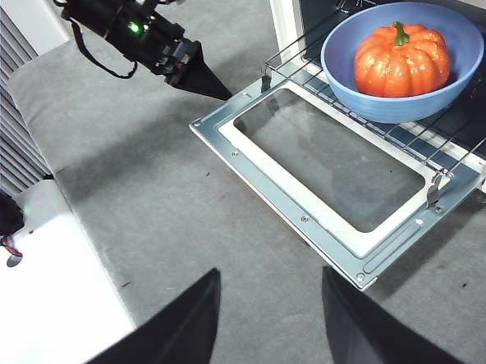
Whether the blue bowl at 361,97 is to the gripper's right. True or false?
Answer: True
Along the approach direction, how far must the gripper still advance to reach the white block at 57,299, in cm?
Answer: 22.3 cm
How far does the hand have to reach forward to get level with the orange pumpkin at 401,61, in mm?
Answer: 224 mm
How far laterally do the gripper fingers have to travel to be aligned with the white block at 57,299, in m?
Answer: Left by 0.225 m
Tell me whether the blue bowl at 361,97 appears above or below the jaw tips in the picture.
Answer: Above
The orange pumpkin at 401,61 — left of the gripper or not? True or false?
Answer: False
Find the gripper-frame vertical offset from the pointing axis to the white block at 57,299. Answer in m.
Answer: Down by 0.179 m
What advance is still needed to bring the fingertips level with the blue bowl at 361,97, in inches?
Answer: 8.3 in
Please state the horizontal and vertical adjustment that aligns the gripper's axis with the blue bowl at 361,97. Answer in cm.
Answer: Right by 7.6 cm; up by 3.3 cm
